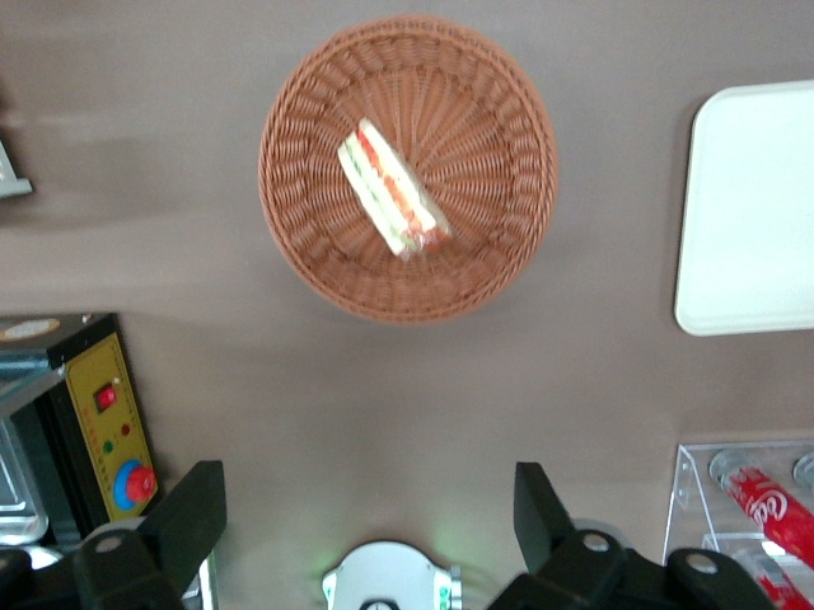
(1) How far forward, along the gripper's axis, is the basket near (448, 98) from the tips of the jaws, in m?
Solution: 0.372
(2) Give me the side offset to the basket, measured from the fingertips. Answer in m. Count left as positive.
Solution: -0.052
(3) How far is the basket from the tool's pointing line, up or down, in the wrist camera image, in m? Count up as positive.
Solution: 0.209
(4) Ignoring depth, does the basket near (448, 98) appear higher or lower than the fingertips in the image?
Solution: higher
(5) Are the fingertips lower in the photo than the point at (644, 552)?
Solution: no
